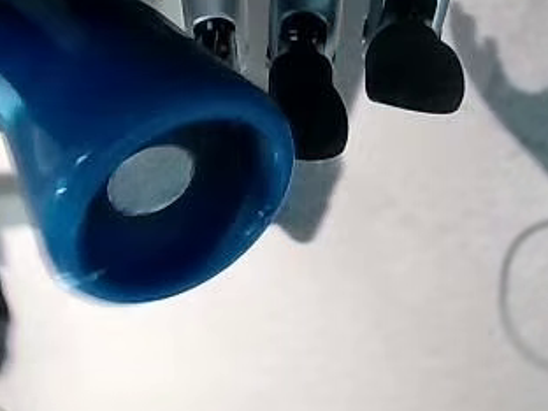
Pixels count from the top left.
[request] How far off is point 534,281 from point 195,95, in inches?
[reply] 18.0 in
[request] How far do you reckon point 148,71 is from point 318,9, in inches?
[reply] 3.4 in
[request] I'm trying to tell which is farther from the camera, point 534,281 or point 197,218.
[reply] Point 534,281
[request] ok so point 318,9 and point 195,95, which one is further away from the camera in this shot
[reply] Point 318,9
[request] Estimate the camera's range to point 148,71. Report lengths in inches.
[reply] 2.7 in
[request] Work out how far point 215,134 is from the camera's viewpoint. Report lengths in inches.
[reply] 3.3 in
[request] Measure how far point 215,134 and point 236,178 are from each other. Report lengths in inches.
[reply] 0.3 in
